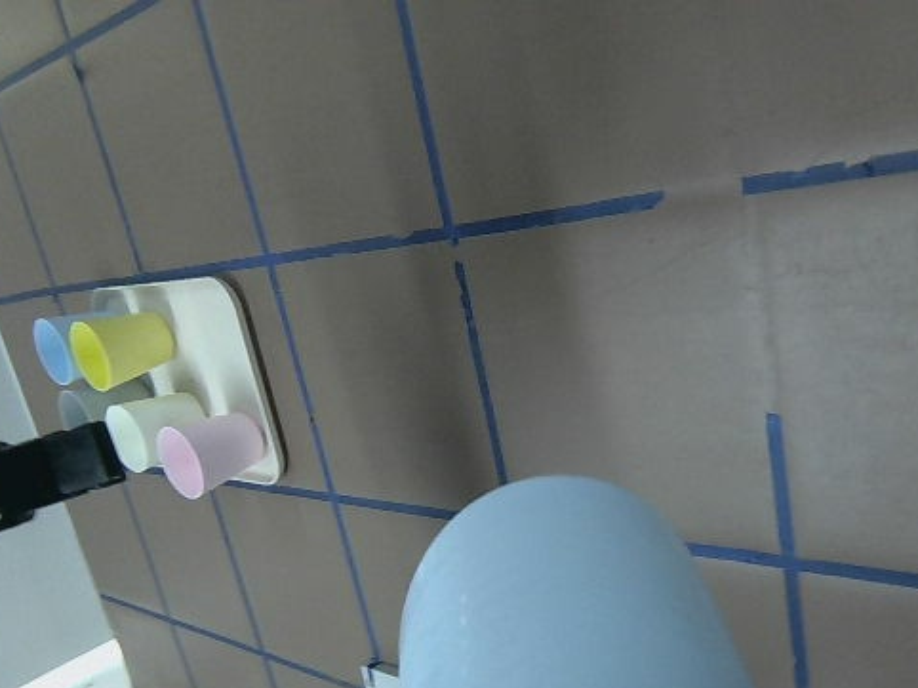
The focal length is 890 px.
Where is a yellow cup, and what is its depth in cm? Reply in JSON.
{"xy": [120, 347], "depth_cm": 92.0}
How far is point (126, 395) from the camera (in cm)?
103.4
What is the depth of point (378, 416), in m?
0.796
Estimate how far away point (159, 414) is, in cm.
94.5
